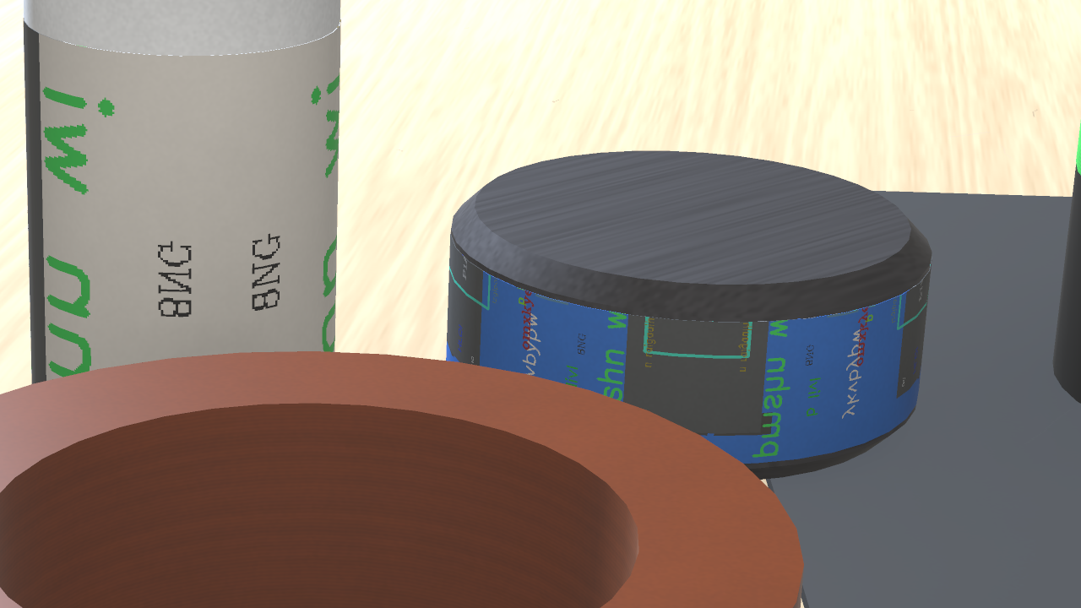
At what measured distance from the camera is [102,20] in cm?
35.1

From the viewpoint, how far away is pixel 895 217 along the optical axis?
0.46 metres

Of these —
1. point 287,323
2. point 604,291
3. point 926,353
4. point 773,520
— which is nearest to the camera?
point 773,520

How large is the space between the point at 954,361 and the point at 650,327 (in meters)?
0.10

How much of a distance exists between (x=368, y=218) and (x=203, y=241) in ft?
0.68

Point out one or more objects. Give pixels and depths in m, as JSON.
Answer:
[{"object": "can", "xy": [701, 297], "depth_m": 0.421}]

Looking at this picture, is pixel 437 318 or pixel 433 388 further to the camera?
pixel 437 318

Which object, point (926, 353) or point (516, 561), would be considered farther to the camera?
point (926, 353)

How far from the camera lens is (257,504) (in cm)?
34.1

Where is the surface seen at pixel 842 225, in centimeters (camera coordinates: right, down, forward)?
(5.3, -1.4, 45.4)

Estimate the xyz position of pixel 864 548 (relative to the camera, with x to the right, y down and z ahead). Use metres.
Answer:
(0.051, 0.039, 0.412)

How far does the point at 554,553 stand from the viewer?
330mm

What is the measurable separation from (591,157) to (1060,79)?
0.26 metres

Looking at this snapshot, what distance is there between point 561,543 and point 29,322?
0.652 feet

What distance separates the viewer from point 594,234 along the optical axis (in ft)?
1.46

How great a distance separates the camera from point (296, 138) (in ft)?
1.19

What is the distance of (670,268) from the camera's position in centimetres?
42.8

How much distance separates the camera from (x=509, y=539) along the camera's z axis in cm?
33.5
